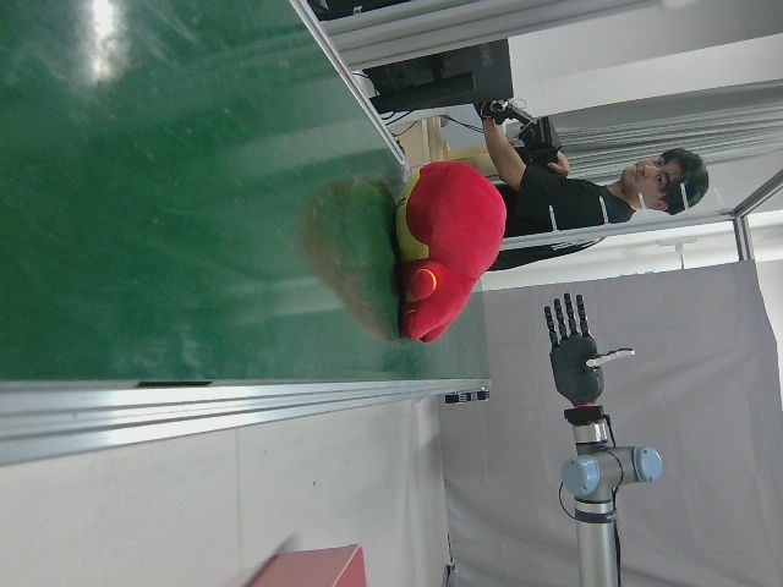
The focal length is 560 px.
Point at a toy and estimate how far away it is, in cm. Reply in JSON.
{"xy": [449, 208], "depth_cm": 56.1}
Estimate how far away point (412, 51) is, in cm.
63.6
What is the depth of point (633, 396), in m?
1.581
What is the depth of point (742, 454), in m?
1.486
